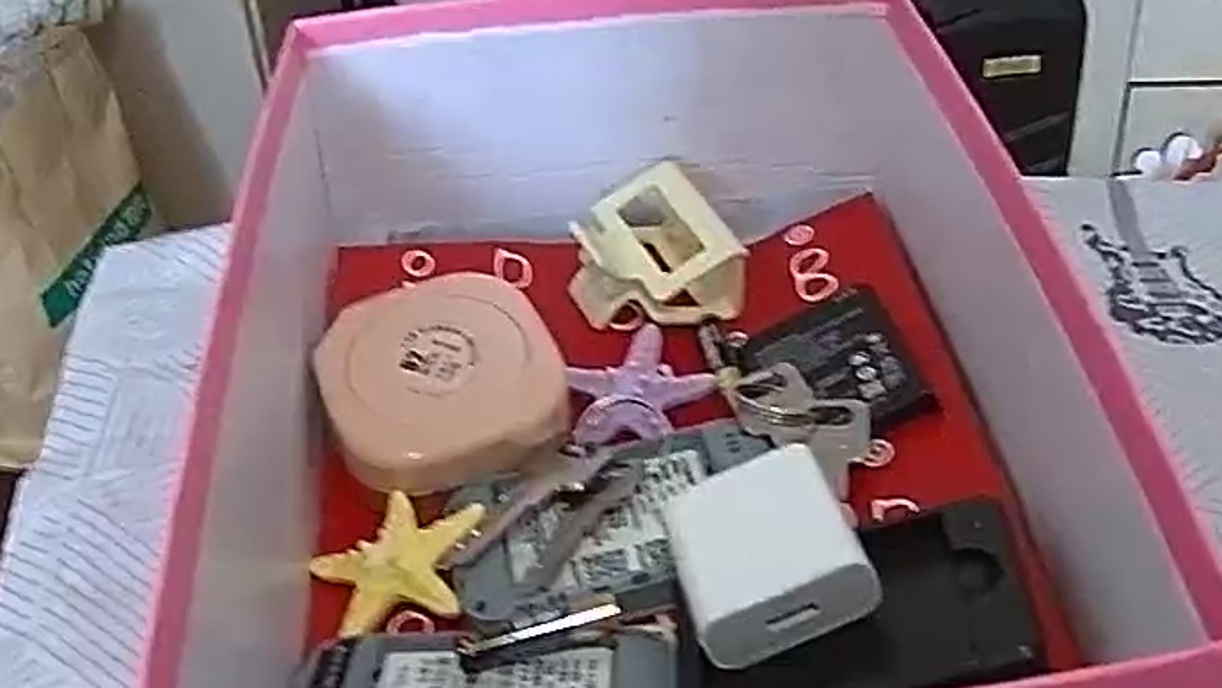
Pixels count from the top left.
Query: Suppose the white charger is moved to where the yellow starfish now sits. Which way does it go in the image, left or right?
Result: left
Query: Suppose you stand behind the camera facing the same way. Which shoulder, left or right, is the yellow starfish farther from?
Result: right
